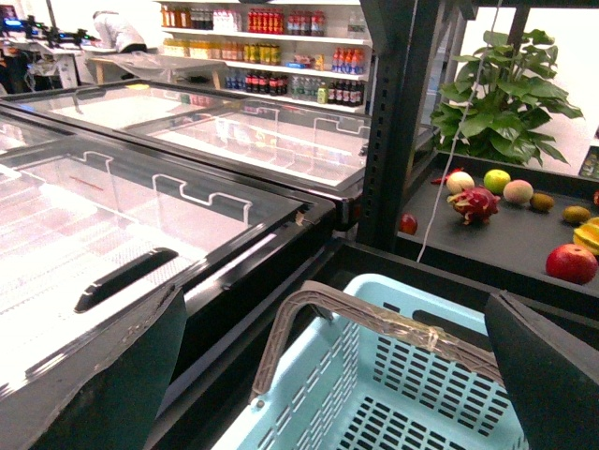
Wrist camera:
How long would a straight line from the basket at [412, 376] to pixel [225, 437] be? Roughly 12.7 inches.
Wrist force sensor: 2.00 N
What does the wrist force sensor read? The wrist force sensor reads 2.00 N.
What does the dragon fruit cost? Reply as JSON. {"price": null, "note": "can't tell from the photo"}
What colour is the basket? Pale blue-green
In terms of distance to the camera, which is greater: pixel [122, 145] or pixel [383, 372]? Pixel [122, 145].
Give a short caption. Shopping basket beside store freezers and fruit
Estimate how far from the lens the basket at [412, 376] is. Roughly 21.7 inches.
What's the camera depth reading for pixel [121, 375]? Roughly 2.8 inches.
